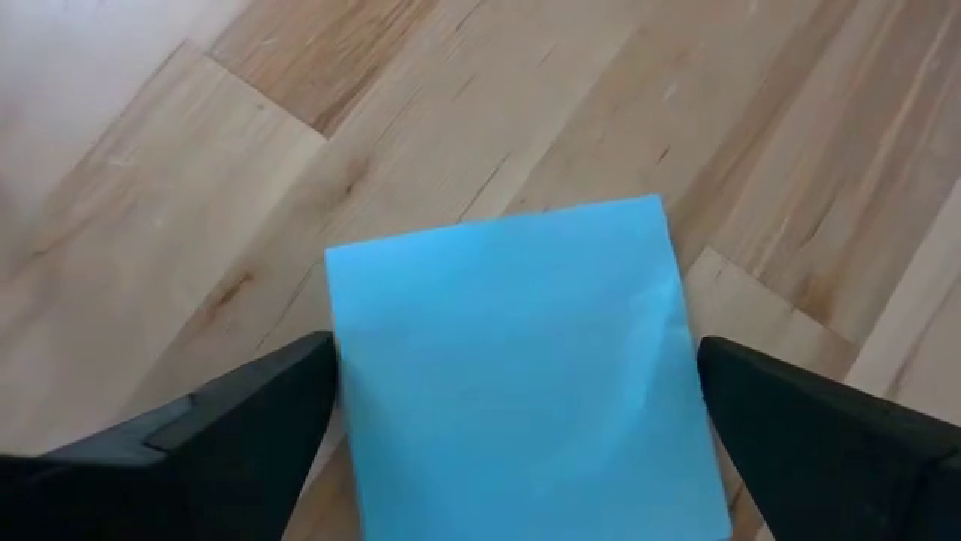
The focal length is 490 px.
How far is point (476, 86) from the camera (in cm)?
9.7
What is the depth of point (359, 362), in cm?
9.1
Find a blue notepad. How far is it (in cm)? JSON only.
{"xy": [529, 433], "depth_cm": 9.3}
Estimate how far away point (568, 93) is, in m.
0.097
